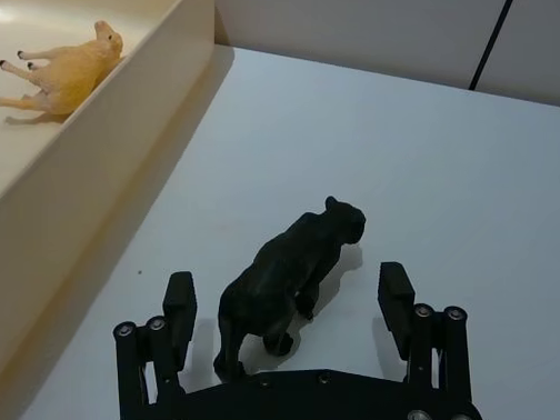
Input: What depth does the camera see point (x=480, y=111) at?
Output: about 32.1 cm
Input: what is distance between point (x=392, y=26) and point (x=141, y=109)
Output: about 20.1 cm
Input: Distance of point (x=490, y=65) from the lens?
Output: about 32.4 cm
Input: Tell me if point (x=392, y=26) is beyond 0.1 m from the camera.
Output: yes
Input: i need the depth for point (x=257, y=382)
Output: about 11.7 cm
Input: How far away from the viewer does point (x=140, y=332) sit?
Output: about 15.0 cm
